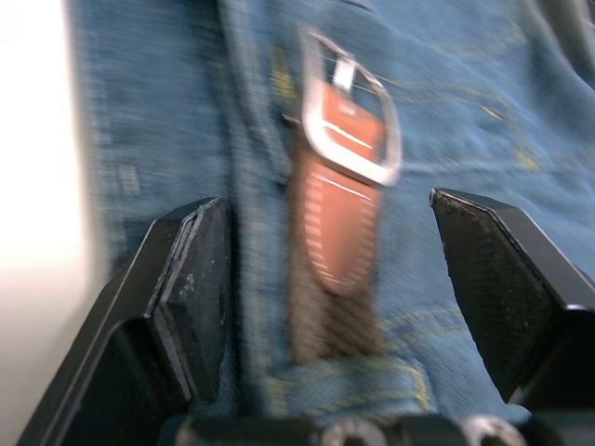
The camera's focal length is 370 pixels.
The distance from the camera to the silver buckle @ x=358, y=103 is 12.6 centimeters.
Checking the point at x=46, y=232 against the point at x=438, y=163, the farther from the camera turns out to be the point at x=438, y=163.
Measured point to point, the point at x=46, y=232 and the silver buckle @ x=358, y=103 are 9.9 centimeters apart.
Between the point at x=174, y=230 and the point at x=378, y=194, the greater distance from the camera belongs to the point at x=378, y=194.
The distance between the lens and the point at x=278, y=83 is 10.9 centimeters.
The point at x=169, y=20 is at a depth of 10.6 centimeters.
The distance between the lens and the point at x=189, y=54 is 10.4 centimeters.
